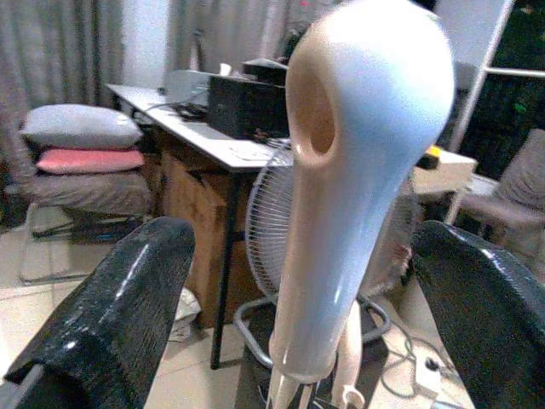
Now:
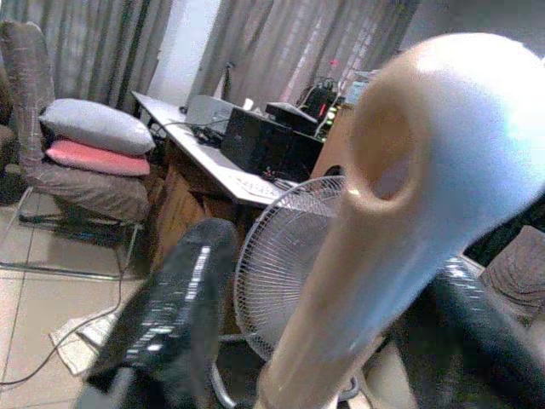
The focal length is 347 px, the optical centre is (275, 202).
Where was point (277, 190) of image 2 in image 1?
[270, 150]
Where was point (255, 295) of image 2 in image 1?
[271, 257]
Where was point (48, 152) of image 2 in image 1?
[39, 164]
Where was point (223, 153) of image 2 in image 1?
[211, 126]
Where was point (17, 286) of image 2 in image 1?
[48, 298]
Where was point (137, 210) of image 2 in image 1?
[142, 202]
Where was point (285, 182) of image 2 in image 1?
[278, 140]
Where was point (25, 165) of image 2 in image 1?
[20, 183]
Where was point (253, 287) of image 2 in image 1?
[266, 250]
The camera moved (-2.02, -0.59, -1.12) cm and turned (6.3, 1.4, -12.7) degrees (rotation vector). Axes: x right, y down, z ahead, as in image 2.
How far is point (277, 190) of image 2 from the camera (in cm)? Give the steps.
In image 1: (270, 150)
Lens distortion: small
Corrected for the turn = (270, 150) rotated by (-6.3, -1.4, 12.7) degrees = (269, 187)
Disparity in x = 269 - 277 = -8 px, too small to triangulate
Estimated depth ≈ 109.5 cm
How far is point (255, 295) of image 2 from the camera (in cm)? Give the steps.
In image 1: (271, 257)
Lens distortion: small
Corrected for the turn = (271, 257) rotated by (-6.3, -1.4, 12.7) degrees = (246, 293)
Disparity in x = 246 - 255 = -9 px, too small to triangulate
Estimated depth ≈ 73.1 cm
